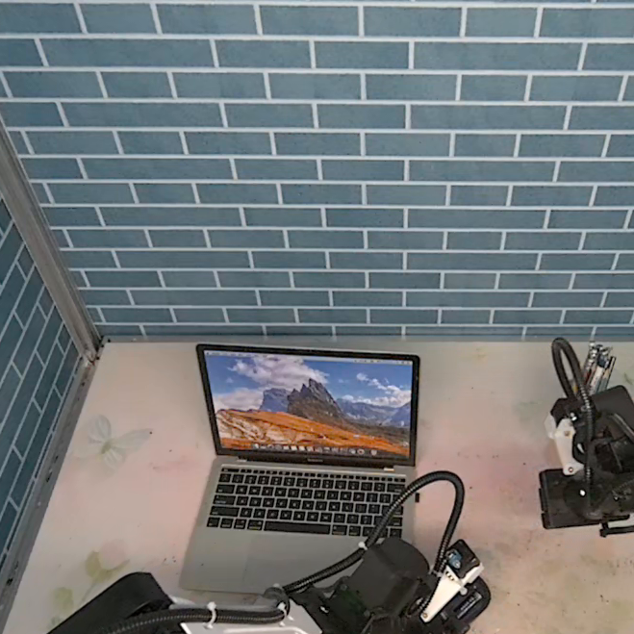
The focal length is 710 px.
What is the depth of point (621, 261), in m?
1.147
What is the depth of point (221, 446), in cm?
105.3
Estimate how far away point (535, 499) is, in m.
1.033
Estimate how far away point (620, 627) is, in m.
0.918
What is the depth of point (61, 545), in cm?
98.3
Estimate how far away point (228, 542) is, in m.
0.990
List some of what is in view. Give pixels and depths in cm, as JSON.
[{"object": "white fabric butterfly decoration", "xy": [97, 427], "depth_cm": 111.5}]
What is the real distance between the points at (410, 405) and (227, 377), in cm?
25.5
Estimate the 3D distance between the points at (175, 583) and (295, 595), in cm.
33.6
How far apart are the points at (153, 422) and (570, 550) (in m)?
0.663
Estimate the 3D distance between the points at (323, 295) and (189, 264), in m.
0.223
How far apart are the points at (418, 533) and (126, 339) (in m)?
0.648
